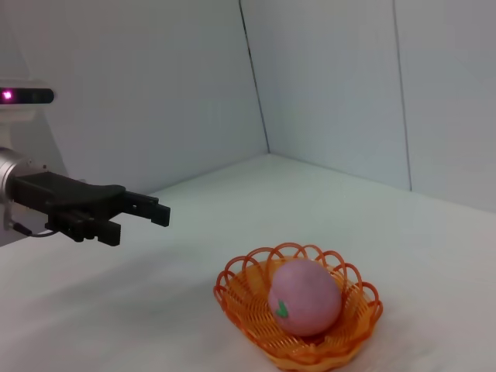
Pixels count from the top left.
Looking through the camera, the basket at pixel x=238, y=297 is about 18 in away.
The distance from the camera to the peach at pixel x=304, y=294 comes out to 15 in.
